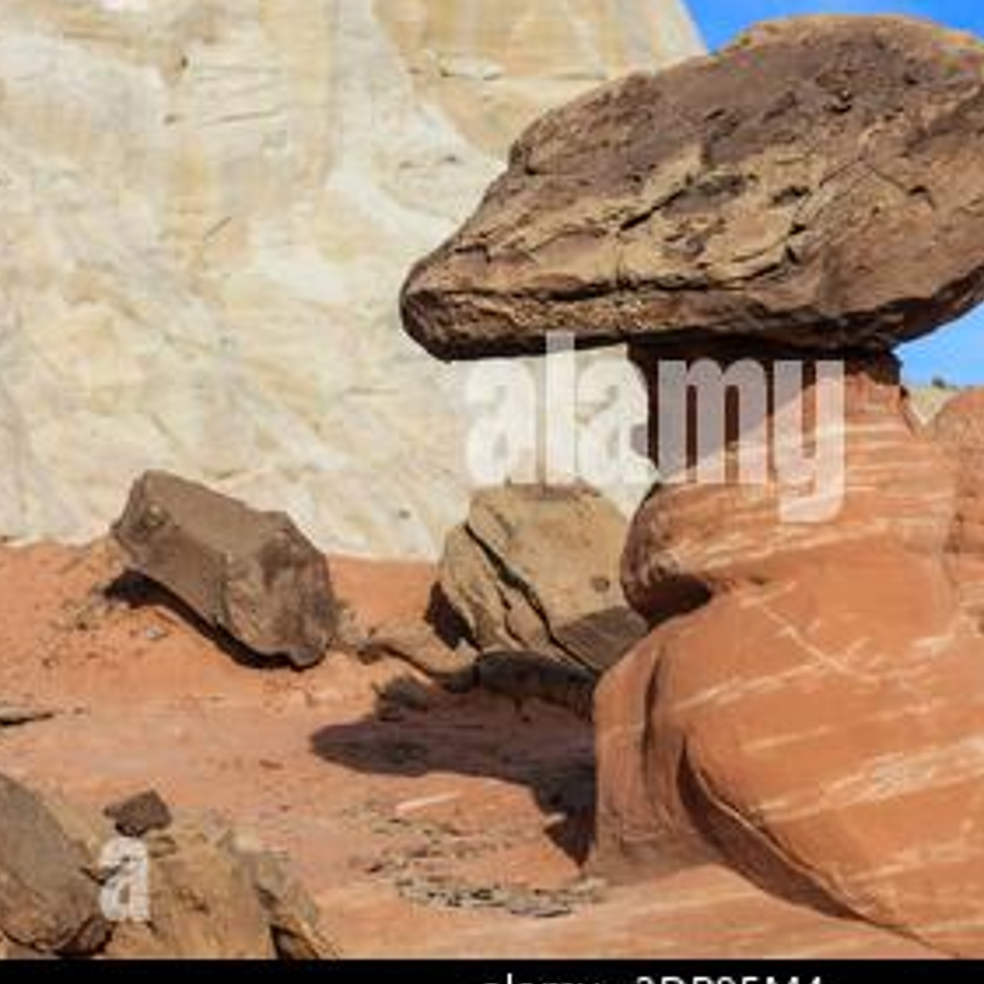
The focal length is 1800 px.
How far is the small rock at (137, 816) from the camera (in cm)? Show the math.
Edge pixels: (112, 827), (168, 804)
Physical size ≈ 21.3 cm
Size in the image = √((168 - 112)² + (827 - 804)²) = 61 px
Depth = focal length × physical size / size in the image = 1800 × 21.3 / 61 = 628.5 cm
